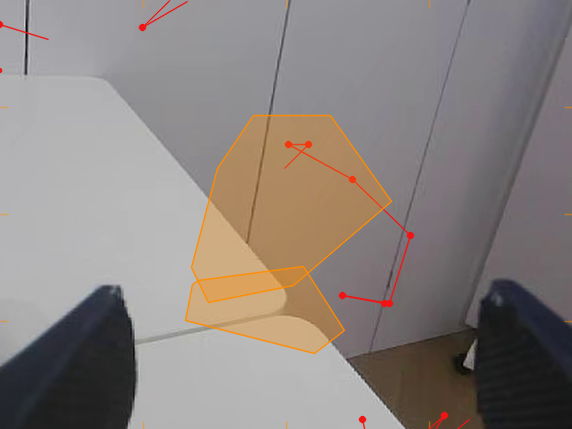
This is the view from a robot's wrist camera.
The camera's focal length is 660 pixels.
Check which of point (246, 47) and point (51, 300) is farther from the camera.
Point (246, 47).
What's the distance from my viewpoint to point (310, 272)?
Roughly 1.44 meters.
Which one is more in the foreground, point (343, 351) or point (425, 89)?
Point (425, 89).
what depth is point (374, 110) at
Roughly 1.29 meters.
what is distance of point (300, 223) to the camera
Roughly 1.35 meters.
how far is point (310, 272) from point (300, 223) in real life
Roughly 0.14 meters.
